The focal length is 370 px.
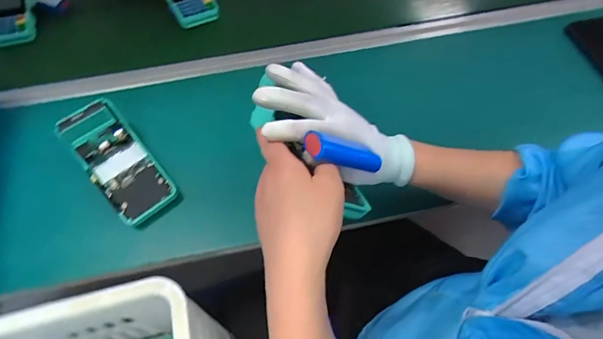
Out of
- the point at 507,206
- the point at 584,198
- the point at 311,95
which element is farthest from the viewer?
the point at 507,206

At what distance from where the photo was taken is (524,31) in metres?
0.695

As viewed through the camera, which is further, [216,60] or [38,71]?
[38,71]

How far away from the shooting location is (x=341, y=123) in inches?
14.20

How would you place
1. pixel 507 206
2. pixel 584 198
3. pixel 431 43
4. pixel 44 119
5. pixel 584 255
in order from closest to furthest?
pixel 584 255 < pixel 584 198 < pixel 507 206 < pixel 44 119 < pixel 431 43

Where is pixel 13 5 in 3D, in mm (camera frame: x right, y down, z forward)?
(-504, -288, 650)

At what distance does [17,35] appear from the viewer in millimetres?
659

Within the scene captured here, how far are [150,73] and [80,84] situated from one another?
109 millimetres

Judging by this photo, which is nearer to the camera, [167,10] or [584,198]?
[584,198]

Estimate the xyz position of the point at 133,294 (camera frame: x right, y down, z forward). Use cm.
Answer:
(-16.2, 12.0, 35.8)

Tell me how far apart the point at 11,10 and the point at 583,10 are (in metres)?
1.039

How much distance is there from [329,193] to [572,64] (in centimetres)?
71.1

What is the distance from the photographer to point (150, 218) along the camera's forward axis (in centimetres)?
47.3

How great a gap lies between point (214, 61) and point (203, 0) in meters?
0.131

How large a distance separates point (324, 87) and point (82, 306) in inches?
12.64

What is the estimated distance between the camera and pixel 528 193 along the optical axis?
0.397 metres

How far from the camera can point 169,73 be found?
601mm

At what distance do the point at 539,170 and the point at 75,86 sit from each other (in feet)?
2.163

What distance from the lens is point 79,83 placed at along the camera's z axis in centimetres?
59.1

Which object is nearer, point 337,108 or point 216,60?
point 337,108

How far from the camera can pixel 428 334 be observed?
14.58 inches

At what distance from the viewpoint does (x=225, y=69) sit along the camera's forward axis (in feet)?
2.011

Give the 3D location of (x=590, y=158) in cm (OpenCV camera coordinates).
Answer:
(26.9, -1.0, 34.4)
